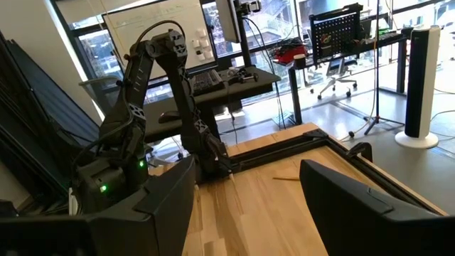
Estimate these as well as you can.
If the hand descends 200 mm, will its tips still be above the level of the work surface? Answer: yep
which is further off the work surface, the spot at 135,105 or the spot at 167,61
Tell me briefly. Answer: It's the spot at 167,61.
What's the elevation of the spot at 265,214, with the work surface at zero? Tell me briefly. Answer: Its height is 0 mm.
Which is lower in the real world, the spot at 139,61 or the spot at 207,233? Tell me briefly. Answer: The spot at 207,233 is lower.
